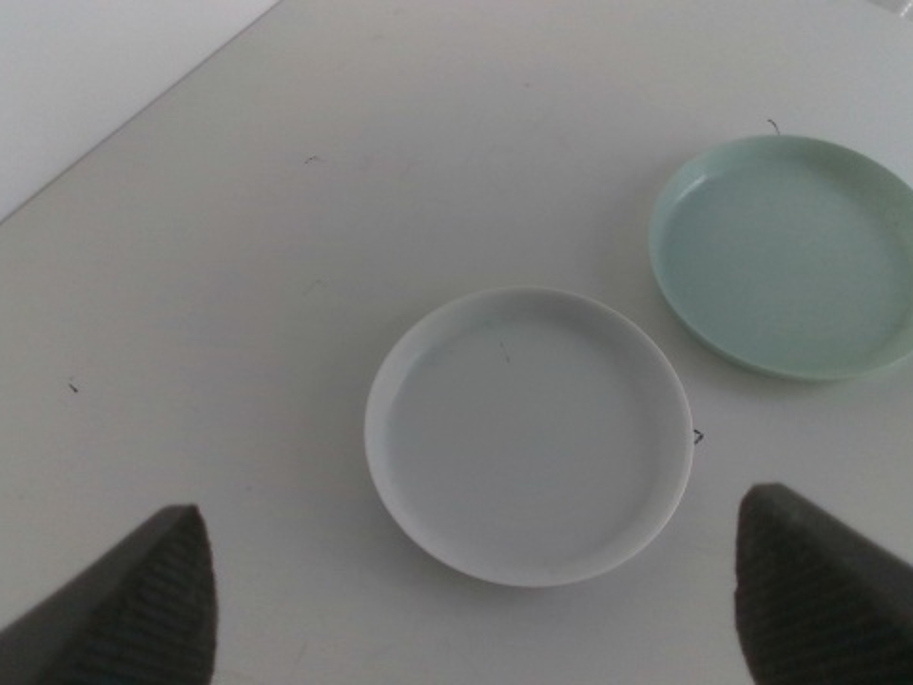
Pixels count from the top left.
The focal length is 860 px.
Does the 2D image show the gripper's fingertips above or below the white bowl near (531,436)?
below
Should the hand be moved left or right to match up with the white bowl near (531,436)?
right
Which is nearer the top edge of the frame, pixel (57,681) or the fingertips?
the fingertips
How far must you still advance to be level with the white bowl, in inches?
14.2 in
